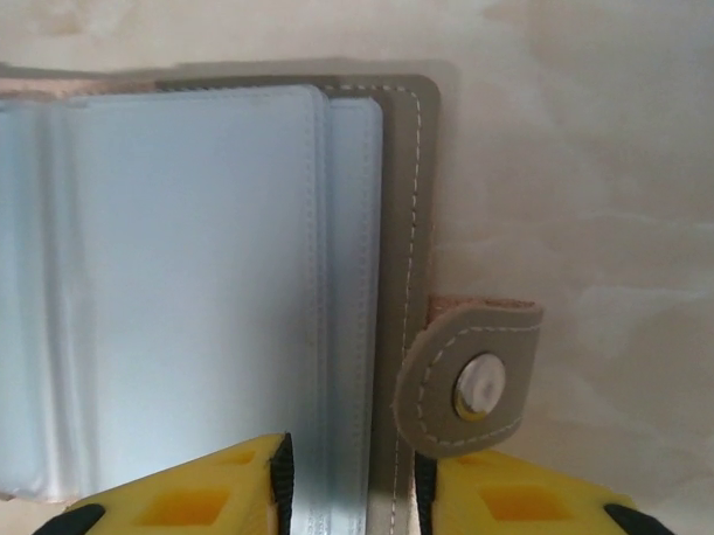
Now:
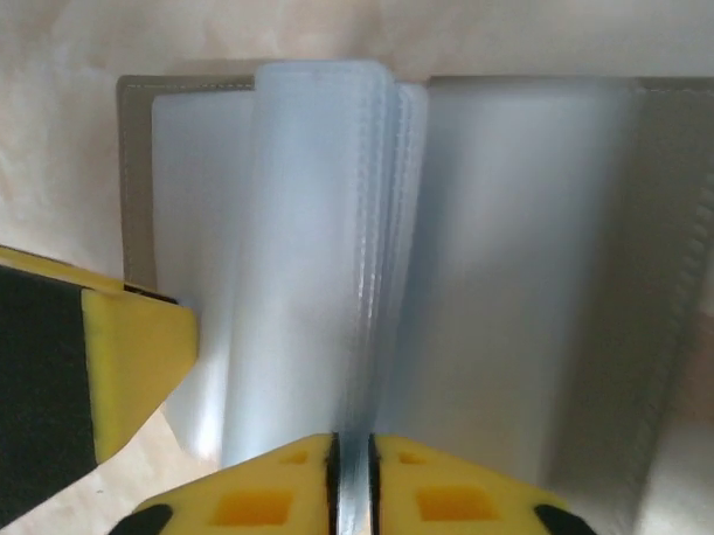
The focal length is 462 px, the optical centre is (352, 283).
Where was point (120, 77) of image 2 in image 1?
out of view
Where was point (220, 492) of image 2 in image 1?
on the gripper
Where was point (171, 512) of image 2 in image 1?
on the gripper
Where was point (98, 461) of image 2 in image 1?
moved
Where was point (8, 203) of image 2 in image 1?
out of view
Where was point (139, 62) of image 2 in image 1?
out of view
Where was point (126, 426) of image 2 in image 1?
moved
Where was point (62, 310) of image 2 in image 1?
moved
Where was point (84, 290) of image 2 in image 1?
moved
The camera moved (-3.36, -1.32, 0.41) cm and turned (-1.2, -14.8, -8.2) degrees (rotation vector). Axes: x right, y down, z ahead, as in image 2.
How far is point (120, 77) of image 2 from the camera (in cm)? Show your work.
Same point in image 1: out of view, so can't triangulate
Depth ≈ 15.4 cm
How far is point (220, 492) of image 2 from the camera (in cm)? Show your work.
Same point in image 1: it moves with the camera, so can't triangulate
Depth ≈ 6.8 cm
